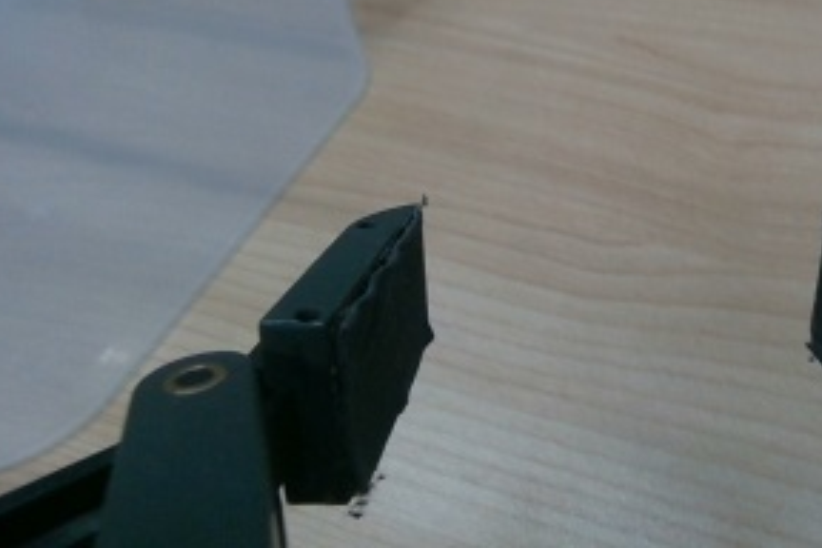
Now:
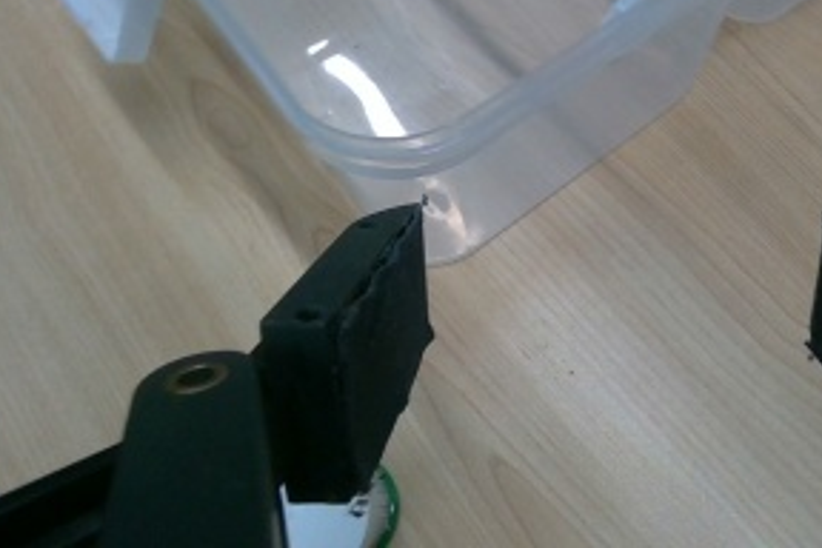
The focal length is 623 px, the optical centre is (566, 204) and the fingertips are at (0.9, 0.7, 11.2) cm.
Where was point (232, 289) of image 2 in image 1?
out of view
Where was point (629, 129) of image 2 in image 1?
[306, 151]
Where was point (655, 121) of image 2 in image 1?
[338, 127]
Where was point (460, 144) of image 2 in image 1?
out of view
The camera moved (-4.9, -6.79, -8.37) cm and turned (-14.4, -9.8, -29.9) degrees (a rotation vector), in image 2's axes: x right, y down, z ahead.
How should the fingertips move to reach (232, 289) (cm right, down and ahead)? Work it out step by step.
Same point in image 1: out of view, so can't triangulate
Estimated depth ≈ 24.3 cm
Right of the camera = (x - centre x) × depth / focal length = (232 - 566) × 24.3 / 623 = -13.0 cm
Down from the camera = (y - centre y) × depth / focal length = (289 - 204) × 24.3 / 623 = 3.3 cm
From the fingertips = (right, down, depth) - fingertips = (-13.0, 3.3, 24.3) - (0.9, 0.7, 11.2) = (-13.9, 2.6, 13.1) cm
Would the fingertips close on that exact spot? no
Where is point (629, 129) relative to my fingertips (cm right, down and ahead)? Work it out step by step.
Same point in image 1: (306, 151)
Lens distortion: small
Corrected for the turn = (306, 151) rotated by (14.4, 9.8, 29.9) degrees = (507, -102)
Disparity in y = -102 - 129 = -231 px
Pixels from centre = -102 - 204 = -306 px
Depth = (focal length × move down - pixels from centre × move ahead) / disparity = (623 × (-6.79) - (-306) × (-8.37)) / (-231) = (-4230.17 - 2561.22) / (-231) = -6791.39 / (-231) = 29.4 cm
Right of the camera = (x - centre x) × depth / focal length = (629 - 566) × 29.4 / 623 = 3.0 cm
Down from the camera = (y - centre y) × depth / focal length = (129 - 204) × 29.4 / 623 = -3.5 cm
From the fingertips = (right, down, depth) - fingertips = (3.0, -3.5, 29.4) - (0.9, 0.7, 11.2) = (2.1, -4.2, 18.2) cm
Would the fingertips close on that exact spot? no
